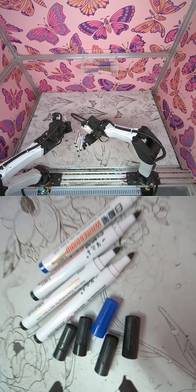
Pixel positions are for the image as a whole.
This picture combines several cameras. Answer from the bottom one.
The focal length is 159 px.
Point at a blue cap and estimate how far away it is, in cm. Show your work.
Position in the image: (105, 318)
Edges: (95, 336), (113, 300)
Span in pixels = sqrt((113 - 95)^2 + (336 - 300)^2) = 40 px
Actual span: about 3.5 cm
Depth = focal length * actual span / span in pixels = 159 * 3.5 / 40 = 13.9 cm
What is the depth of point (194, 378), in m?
0.134
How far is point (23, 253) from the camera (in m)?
0.180
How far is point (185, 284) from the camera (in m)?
0.133
